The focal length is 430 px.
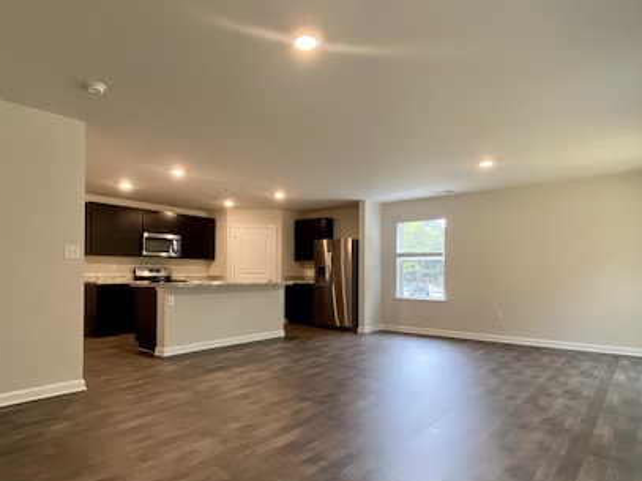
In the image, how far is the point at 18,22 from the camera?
2310 millimetres

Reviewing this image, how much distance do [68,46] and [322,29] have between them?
1509mm

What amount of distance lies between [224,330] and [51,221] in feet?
9.81

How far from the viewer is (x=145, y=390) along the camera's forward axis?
3744 millimetres

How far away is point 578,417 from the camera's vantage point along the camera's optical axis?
3255mm

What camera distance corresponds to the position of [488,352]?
585 centimetres

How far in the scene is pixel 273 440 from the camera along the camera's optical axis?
2.67 m

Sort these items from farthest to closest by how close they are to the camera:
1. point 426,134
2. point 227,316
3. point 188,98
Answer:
point 227,316, point 426,134, point 188,98

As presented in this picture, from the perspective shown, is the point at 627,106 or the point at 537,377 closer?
the point at 627,106

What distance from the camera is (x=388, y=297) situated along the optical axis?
809 cm

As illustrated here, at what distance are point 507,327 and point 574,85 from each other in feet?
14.5

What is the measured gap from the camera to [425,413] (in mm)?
3243

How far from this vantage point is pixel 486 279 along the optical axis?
694cm

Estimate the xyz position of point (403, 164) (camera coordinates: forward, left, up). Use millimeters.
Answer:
(5371, -989, 906)

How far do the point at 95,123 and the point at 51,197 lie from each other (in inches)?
30.4

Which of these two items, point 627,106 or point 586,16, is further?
point 627,106

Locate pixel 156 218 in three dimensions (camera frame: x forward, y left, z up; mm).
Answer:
(8032, 3121, 394)

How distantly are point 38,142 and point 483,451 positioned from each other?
407cm

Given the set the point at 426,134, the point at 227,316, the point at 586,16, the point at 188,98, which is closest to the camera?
the point at 586,16

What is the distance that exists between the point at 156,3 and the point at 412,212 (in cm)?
629

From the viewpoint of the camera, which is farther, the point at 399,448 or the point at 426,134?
the point at 426,134

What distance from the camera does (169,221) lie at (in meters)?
8.25

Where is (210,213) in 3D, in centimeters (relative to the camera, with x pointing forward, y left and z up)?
(931, 243, 56)
